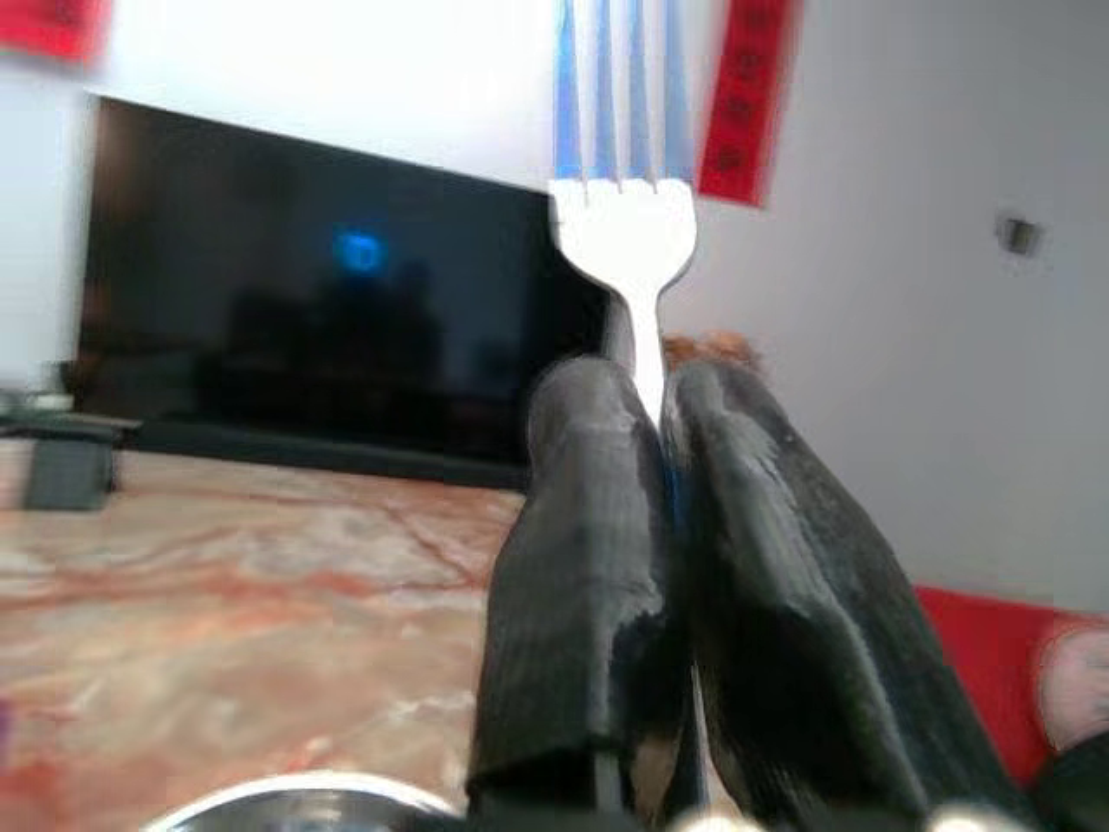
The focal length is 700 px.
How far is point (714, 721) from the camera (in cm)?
7.0
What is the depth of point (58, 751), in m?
0.338
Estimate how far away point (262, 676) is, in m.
0.423
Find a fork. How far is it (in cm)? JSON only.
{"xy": [626, 229], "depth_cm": 11.6}
